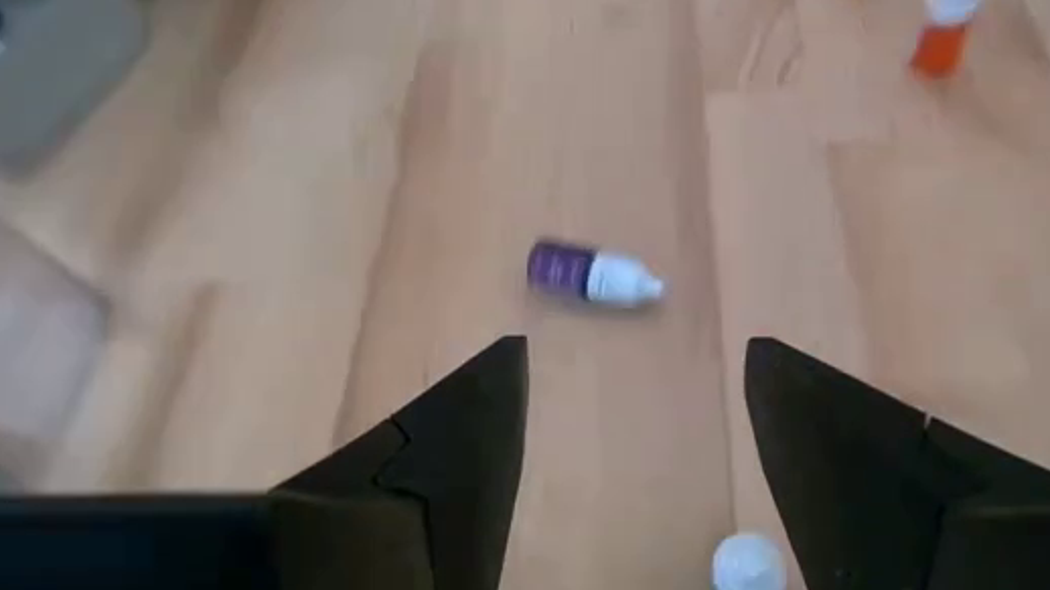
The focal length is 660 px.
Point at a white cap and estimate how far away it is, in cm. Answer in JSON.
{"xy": [748, 572], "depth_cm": 16.2}
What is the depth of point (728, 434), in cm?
21.9
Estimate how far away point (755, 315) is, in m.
0.24
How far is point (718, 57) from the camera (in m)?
0.31
